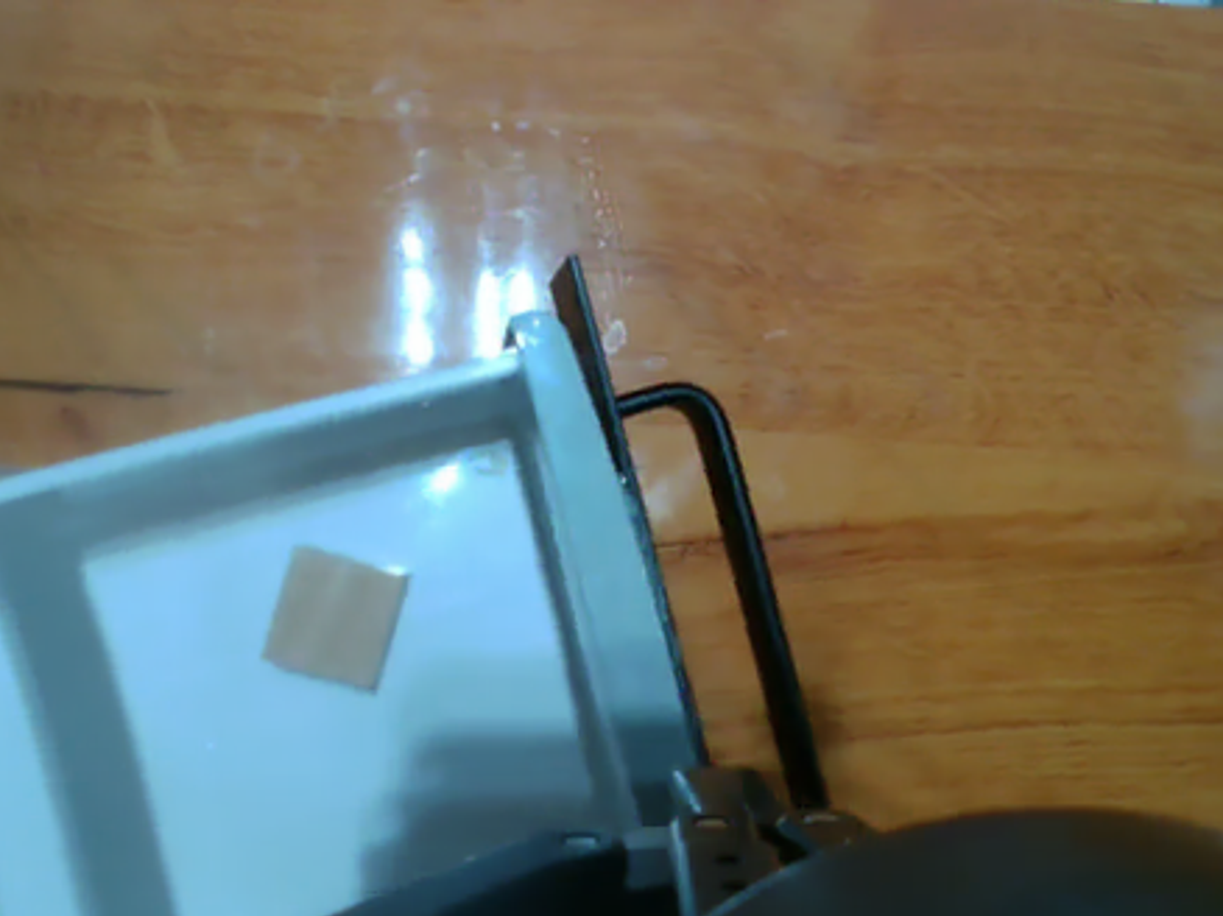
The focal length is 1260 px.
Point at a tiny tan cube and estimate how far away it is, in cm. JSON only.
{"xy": [336, 615], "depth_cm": 32.1}
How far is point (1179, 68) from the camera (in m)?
0.464
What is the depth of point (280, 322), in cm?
45.4
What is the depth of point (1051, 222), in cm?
46.2
